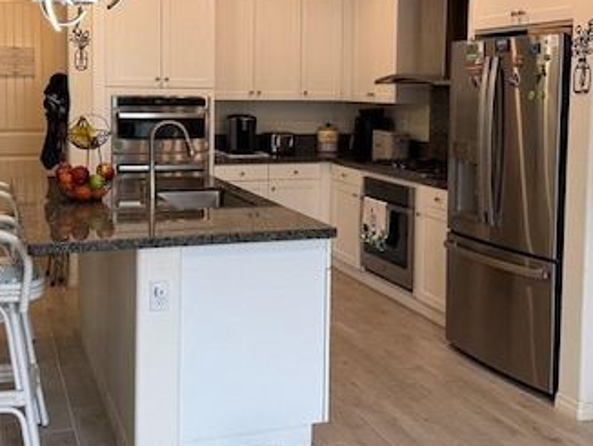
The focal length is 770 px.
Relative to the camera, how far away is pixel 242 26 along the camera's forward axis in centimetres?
603

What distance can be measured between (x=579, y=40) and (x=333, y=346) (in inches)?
84.5

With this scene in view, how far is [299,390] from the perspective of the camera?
123 inches

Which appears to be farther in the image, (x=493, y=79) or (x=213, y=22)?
(x=213, y=22)

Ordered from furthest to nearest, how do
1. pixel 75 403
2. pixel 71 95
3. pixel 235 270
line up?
pixel 71 95
pixel 75 403
pixel 235 270

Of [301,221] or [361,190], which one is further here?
[361,190]

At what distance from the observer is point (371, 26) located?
19.6 feet

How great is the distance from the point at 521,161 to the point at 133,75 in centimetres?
295

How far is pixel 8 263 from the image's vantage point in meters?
3.32

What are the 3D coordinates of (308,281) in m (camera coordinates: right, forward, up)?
(0.05, 3.03, -0.22)

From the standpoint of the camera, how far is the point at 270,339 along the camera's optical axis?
3026 mm

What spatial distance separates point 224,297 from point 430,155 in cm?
336

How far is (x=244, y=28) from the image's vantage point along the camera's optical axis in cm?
603

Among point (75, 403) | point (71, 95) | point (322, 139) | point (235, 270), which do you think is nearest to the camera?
point (235, 270)

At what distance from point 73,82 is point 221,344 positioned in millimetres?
3113

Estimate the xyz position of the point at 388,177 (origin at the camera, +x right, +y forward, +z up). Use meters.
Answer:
(0.63, 5.34, 0.32)

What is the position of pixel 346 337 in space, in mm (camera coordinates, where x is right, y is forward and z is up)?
(294, 4661, -669)

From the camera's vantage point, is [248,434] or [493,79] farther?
[493,79]

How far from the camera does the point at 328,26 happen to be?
6.26m

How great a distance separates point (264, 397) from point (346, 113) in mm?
4216

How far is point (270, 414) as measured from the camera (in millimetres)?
3093

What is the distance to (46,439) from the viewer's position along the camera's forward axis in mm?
3255

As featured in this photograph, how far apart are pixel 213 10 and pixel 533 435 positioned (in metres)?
3.73
